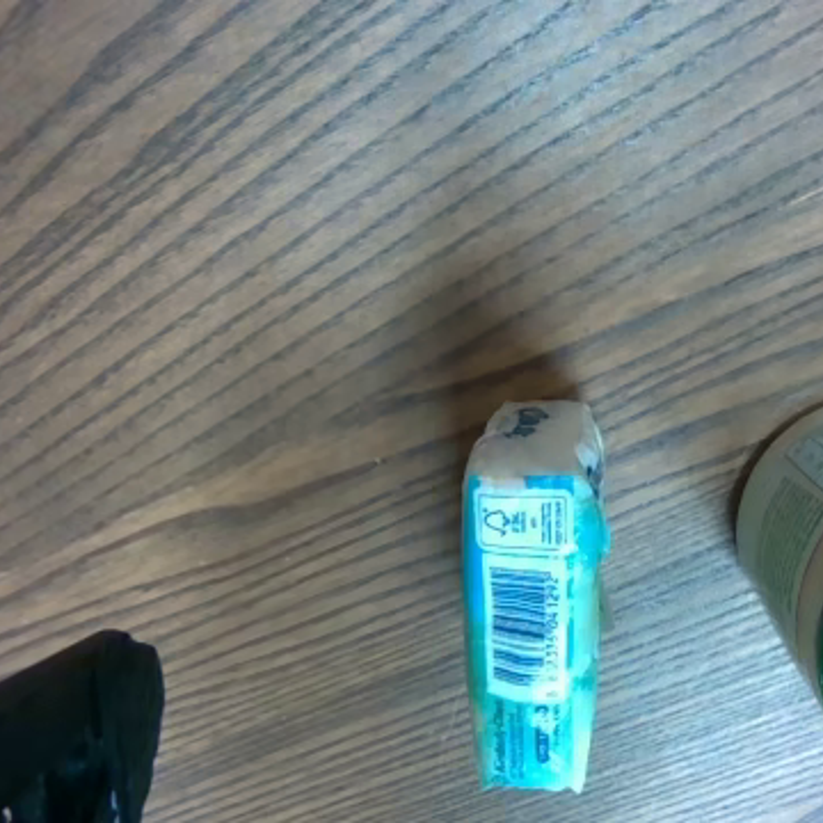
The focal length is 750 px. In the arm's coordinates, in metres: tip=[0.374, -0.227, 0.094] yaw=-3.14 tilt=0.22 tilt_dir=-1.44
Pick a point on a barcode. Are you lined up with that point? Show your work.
Barcode: pixel (522, 581)
Where the gripper would land: (509, 535)
Offset right in the picture ≈ 0.002 m
Offset up in the picture ≈ -0.010 m
Picture right, in the arm's axes = (cos(yaw), sin(yaw)) = (cos(-3.14), sin(-3.14)) = (-1.000, -0.002)
Picture up, in the arm's axes = (-sin(yaw), cos(yaw)) = (0.002, -1.000)
Move = offset right · picture right + offset up · picture up = 0.002 · (-1.000, -0.002) + (-0.010) · (0.002, -1.000) = (-0.002, 0.010) m
Target = tip + move = (0.374, -0.227) + (-0.002, 0.010) = (0.372, -0.217) m
Length of the move = √((-0.002)² + 0.010²) = 0.010 m
Lined up (within 0.02 m)? 0.010 < 0.02, so yes
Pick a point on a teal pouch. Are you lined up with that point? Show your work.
Teal pouch: pixel (538, 540)
Where the gripper would land: (509, 535)
Offset right in the picture ≈ 0.005 m
Offset up in the picture ≈ -0.001 m
Picture right, in the arm's axes = (cos(yaw), sin(yaw)) = (cos(-3.14), sin(-3.14)) = (-1.000, -0.002)
Picture up, in the arm's axes = (-sin(yaw), cos(yaw)) = (0.002, -1.000)
Move = offset right · picture right + offset up · picture up = 0.005 · (-1.000, -0.002) + (-0.001) · (0.002, -1.000) = (-0.005, 0.001) m
Target = tip + move = (0.374, -0.227) + (-0.005, 0.001) = (0.369, -0.226) m
Length of the move = √((-0.005)² + 0.001²) = 0.005 m
Lined up (within 0.02 m)? 0.005 < 0.02, so yes
